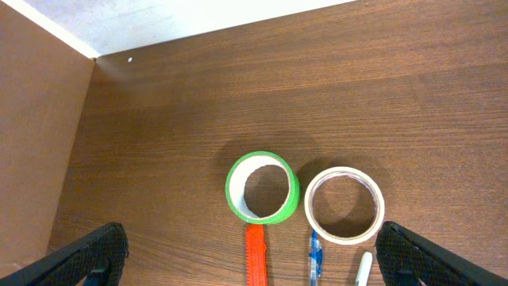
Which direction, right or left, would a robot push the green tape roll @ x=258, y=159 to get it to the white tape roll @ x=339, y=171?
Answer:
right
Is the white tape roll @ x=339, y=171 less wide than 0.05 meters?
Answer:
no
